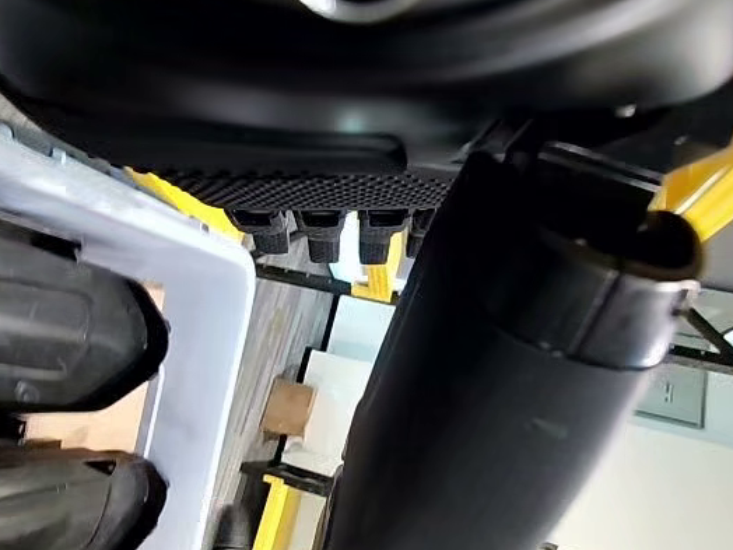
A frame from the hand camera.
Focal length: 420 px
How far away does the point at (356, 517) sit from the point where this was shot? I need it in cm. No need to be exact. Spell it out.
Eight centimetres

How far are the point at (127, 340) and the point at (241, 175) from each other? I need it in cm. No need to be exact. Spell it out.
Thirty-eight centimetres

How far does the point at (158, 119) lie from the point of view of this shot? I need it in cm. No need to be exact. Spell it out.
Six centimetres

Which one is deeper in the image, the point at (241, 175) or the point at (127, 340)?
The point at (127, 340)

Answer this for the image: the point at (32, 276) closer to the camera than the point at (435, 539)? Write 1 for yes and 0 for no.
0

